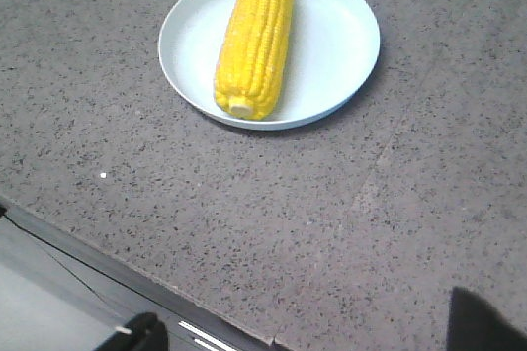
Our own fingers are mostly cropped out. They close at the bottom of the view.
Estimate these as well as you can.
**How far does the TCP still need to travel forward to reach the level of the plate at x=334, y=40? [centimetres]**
36.0 centimetres

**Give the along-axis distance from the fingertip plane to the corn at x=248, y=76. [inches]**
10.6 inches

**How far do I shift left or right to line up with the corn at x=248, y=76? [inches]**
Left: 1.7 inches

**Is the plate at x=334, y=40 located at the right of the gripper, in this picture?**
Yes

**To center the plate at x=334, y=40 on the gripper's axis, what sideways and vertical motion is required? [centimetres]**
Right: 2.4 centimetres, then up: 6.1 centimetres

